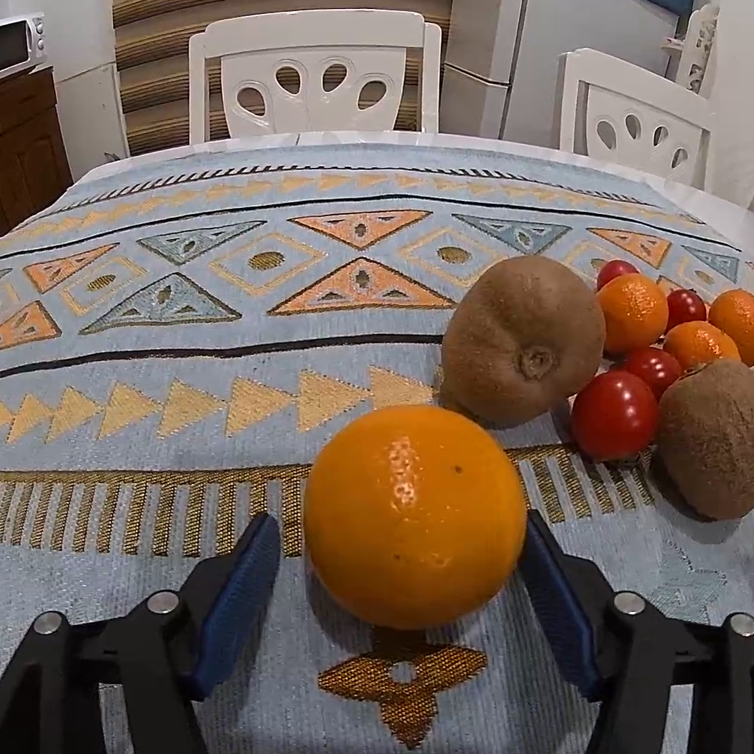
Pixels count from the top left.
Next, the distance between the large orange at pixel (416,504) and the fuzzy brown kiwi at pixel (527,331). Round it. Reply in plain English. The distance from the large orange at pixel (416,504) to the fuzzy brown kiwi at pixel (527,331) is 0.07 metres.
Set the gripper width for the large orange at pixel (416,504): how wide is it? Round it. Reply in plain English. The large orange at pixel (416,504) has a width of 0.05 metres.
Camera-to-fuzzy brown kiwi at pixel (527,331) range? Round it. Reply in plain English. In this image, the depth of the fuzzy brown kiwi at pixel (527,331) is roughly 0.12 metres.
